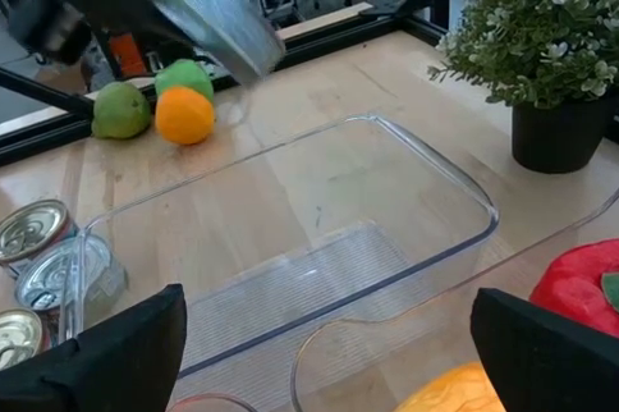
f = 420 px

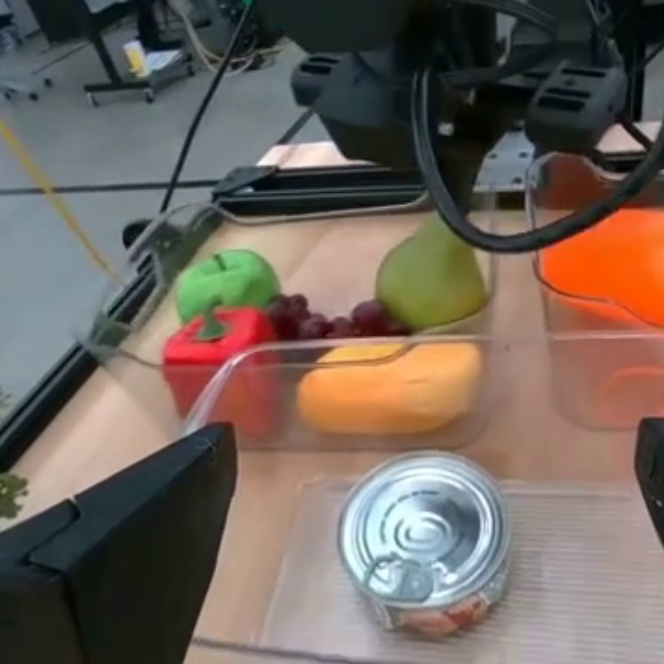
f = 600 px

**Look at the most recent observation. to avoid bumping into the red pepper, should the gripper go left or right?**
right

